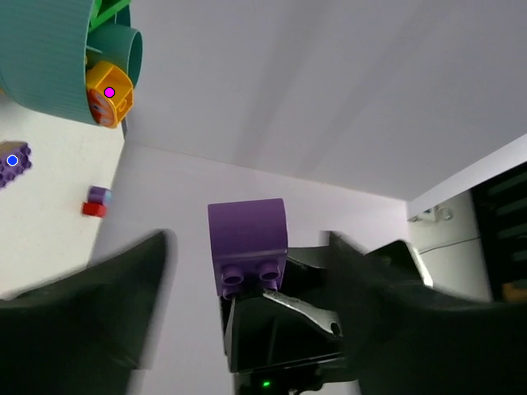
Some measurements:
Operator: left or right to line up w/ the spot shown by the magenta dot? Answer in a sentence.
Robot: I'm going with left.
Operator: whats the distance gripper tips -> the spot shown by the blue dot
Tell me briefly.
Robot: 30.9 cm from the fingertips.
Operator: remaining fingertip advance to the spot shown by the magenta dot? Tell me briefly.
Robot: About 18.4 cm.
